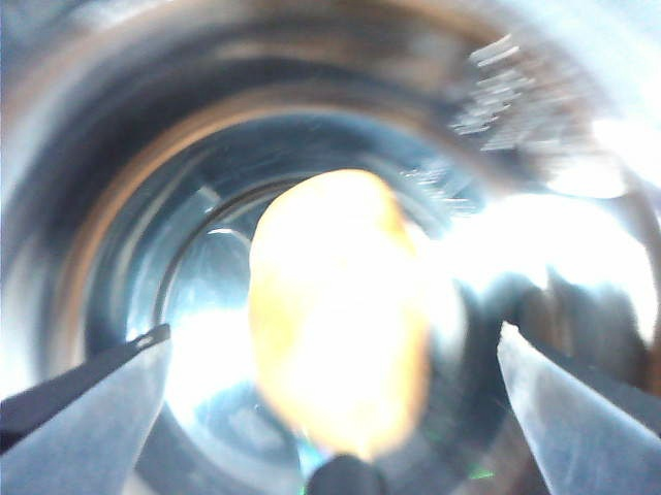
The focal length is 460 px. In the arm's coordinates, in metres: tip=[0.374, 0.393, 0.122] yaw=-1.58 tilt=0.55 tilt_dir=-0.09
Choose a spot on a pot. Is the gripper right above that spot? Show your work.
Pot: pixel (114, 206)
Spot straight below the gripper: (338, 335)
Gap right in the picture ~ -0.084 m
Gap up in the picture ~ 0.047 m
Picture right, in the arm's axes = (cos(yaw), sin(yaw)) = (cos(-1.58), sin(-1.58)) = (-0.009, -1.000)
Picture up, in the arm's axes = (-sin(yaw), cos(yaw)) = (1.000, -0.009)
Move = gap right * picture right + gap up * picture up = -0.084 * (-0.009, -1.000) + 0.047 * (1.000, -0.009) = (0.048, 0.084) m
Target = tip + move = (0.374, 0.393) + (0.048, 0.084) = (0.422, 0.477) m
Distance to move = sqrt(0.048**2 + 0.084**2) = 0.097 m
Lined up (within 0.02 m)? 0.097 >= 0.02, so no
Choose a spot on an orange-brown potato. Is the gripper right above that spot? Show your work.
Orange-brown potato: pixel (337, 309)
Spot straight below the gripper: (338, 335)
Gap right in the picture ~ -0.001 m
Gap up in the picture ~ 0.008 m
Picture right, in the arm's axes = (cos(yaw), sin(yaw)) = (cos(-1.58), sin(-1.58)) = (-0.009, -1.000)
Picture up, in the arm's axes = (-sin(yaw), cos(yaw)) = (1.000, -0.009)
Move = gap right * picture right + gap up * picture up = -0.001 * (-0.009, -1.000) + 0.008 * (1.000, -0.009) = (0.008, 0.001) m
Target = tip + move = (0.374, 0.393) + (0.008, 0.001) = (0.382, 0.394) m
Distance to move = sqrt(0.008**2 + 0.001**2) = 0.008 m
Lined up (within 0.02 m)? 0.008 < 0.02, so yes
